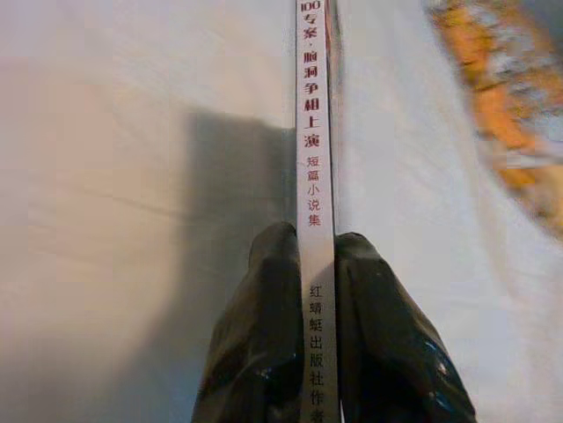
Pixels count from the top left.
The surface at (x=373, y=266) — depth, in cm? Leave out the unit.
7.2
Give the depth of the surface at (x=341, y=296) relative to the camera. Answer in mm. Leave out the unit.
72
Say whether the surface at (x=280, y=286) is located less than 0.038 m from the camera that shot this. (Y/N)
N
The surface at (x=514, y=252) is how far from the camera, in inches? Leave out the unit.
14.6
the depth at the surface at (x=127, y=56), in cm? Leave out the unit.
22.0
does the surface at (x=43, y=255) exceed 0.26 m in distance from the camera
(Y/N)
N
